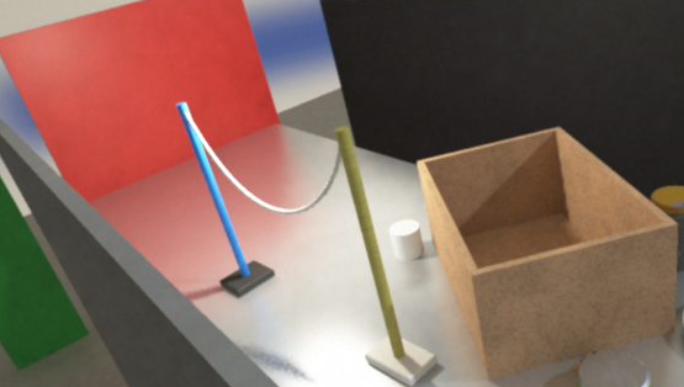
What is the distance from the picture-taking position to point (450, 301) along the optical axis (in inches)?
37.26

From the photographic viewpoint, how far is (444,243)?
0.920 meters

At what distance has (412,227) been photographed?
42.68 inches

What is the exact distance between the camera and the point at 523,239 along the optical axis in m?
1.049

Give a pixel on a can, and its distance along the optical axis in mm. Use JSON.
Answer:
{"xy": [613, 383], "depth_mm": 669}

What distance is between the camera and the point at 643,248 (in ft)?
2.306

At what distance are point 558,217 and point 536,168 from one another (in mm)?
109

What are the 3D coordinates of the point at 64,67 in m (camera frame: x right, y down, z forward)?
(-0.717, -0.326, 1.668)

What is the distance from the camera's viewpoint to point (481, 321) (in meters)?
0.731

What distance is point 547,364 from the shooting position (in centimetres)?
76.8

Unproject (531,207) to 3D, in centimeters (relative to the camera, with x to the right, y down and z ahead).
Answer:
(35.1, 2.6, 108.9)

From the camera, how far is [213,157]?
1.012 m

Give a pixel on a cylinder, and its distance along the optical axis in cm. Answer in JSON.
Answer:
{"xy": [407, 239], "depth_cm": 106.9}

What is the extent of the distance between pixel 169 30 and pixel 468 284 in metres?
1.357

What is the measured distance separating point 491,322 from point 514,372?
0.095 m

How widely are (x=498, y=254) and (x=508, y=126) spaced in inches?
24.45
